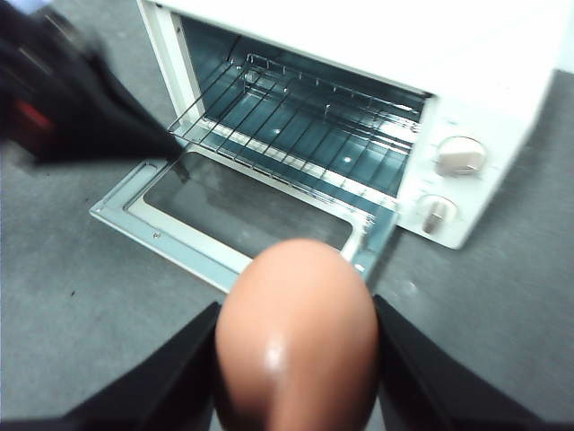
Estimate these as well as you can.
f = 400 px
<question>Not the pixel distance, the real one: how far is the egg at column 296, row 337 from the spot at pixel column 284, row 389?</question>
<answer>1.0 centimeters</answer>
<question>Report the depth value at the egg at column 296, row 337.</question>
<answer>8.7 centimeters</answer>
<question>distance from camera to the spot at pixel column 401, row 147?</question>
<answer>49.7 centimeters</answer>
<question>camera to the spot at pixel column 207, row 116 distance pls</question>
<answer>49.3 centimeters</answer>
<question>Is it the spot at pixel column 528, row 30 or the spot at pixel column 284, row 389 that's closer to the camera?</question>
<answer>The spot at pixel column 284, row 389</answer>
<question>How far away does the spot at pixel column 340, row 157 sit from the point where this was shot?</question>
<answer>49.9 centimeters</answer>
